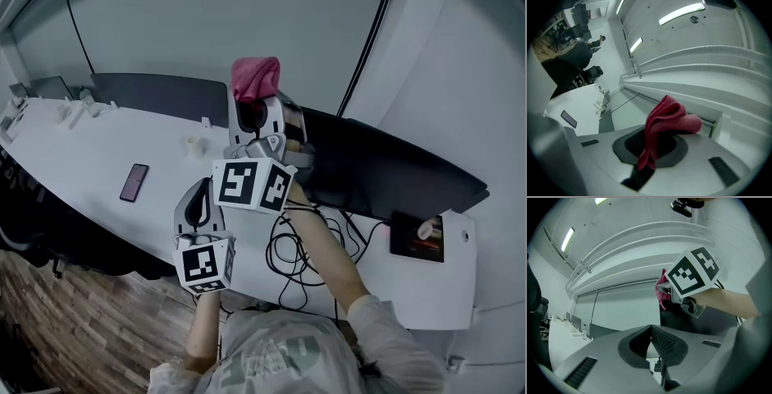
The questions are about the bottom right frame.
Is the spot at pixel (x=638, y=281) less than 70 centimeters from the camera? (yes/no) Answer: no
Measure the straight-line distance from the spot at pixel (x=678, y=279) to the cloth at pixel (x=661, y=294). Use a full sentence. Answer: The Euclidean distance from the spot at pixel (x=678, y=279) to the cloth at pixel (x=661, y=294) measures 14.8 centimeters.
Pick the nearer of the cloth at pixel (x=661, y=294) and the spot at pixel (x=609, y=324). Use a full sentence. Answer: The cloth at pixel (x=661, y=294) and the spot at pixel (x=609, y=324) differ in depth, and the closer of them is the cloth at pixel (x=661, y=294).
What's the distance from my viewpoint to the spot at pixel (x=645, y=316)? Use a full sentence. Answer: In this image, the depth of the spot at pixel (x=645, y=316) is roughly 77.7 centimeters.
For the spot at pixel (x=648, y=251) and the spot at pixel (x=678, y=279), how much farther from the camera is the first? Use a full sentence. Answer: The spot at pixel (x=648, y=251) is more remote from the camera than the spot at pixel (x=678, y=279) by 78.1 centimeters.
